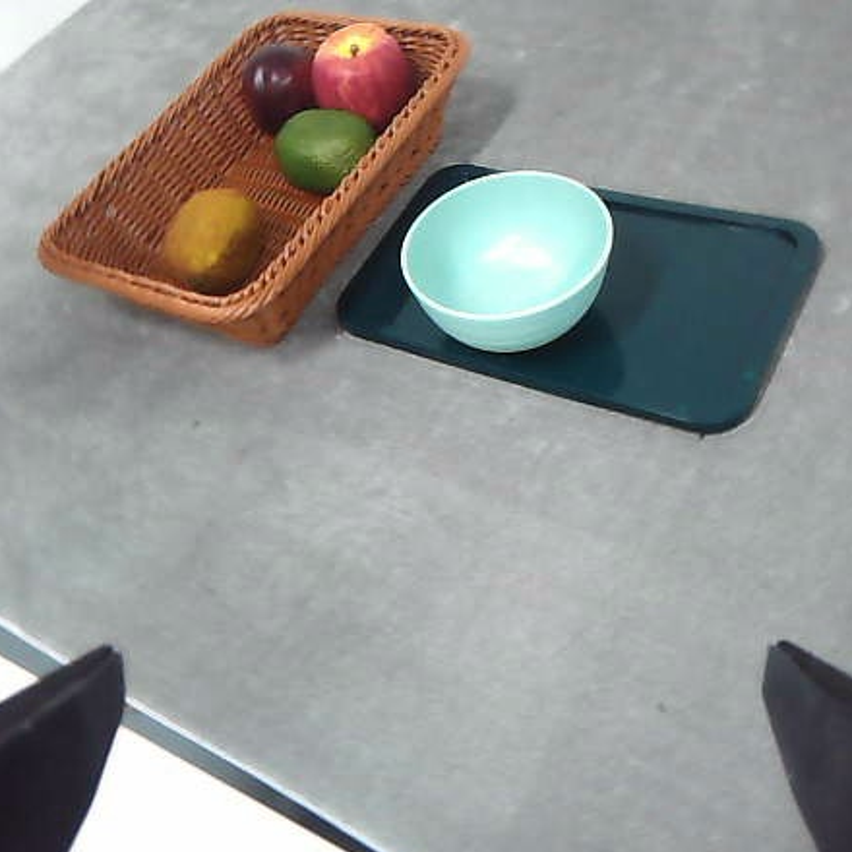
1. After turning this image a quarter turn clockwise, is the golden fruit above or below the red apple?
above
2. If a crop mistakenly cut the golden fruit out of the photo, which half was removed, left or right?
left
